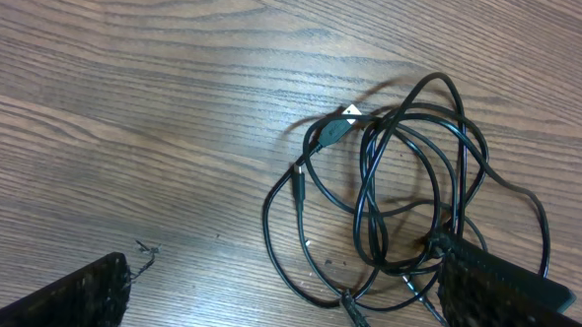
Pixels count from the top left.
Seen from the camera, of the point at <537, 182> and the point at <4, 125> the further one is the point at <537, 182>.
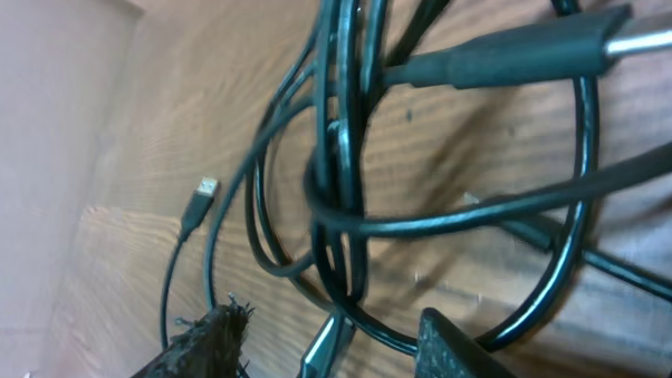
Seen from the camera, of the point at <89, 313> and the point at <567, 87> the further one is the point at <89, 313>.
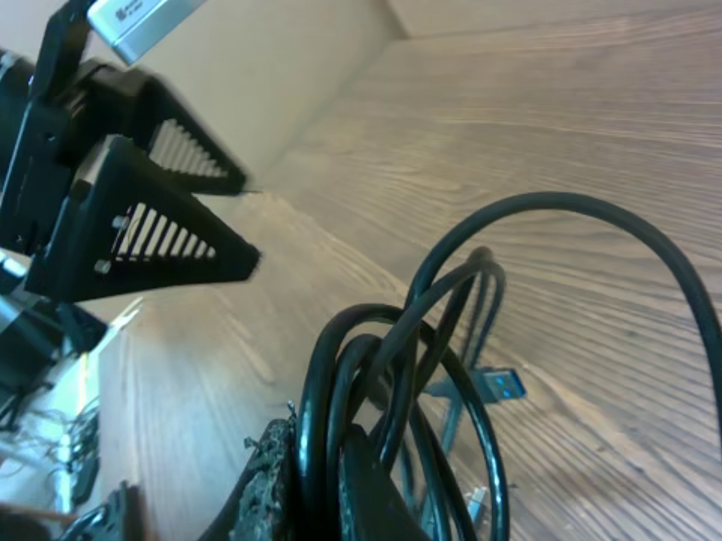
Seen from the camera, of the point at <488, 495> and the point at <315, 92> the further one is the point at <315, 92>.
